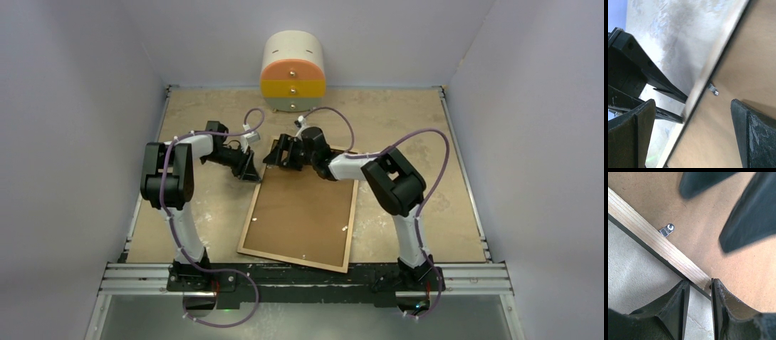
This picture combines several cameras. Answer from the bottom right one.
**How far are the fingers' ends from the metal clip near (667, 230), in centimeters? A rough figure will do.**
6 centimeters

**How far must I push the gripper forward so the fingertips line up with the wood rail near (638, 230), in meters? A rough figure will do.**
0.01 meters

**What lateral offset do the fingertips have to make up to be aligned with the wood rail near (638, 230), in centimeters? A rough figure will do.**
Left: 4 centimeters

